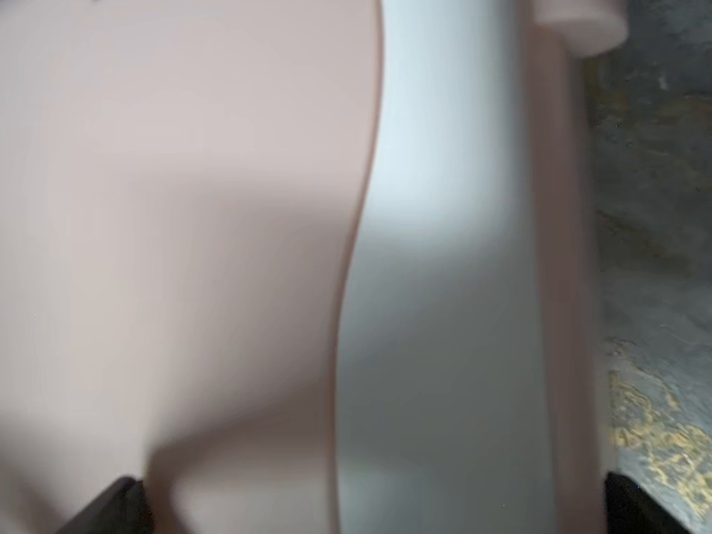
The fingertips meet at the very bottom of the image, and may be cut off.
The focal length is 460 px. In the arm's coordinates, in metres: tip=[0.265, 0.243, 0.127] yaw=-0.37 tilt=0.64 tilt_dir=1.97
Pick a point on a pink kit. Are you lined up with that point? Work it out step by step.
Pink kit: at (169, 163)
Spot straight below the gripper: (382, 507)
Offset right in the image ≈ -0.027 m
Offset up in the image ≈ 0.065 m
Image right, in the arm's axes = (cos(yaw), sin(yaw)) = (cos(-0.37), sin(-0.37)) = (0.932, -0.362)
Image up, in the arm's axes = (-sin(yaw), cos(yaw)) = (0.362, 0.932)
Move = offset right × image right + offset up × image up = -0.027 × (0.932, -0.362) + 0.065 × (0.362, 0.932) = (-0.002, 0.070) m
New position = tip + move = (0.265, 0.243) + (-0.002, 0.070) = (0.263, 0.313) m
Distance to move = √((-0.002)² + 0.070²) = 0.070 m
Lined up (within 0.02 m)? 0.070 ≥ 0.02, so no
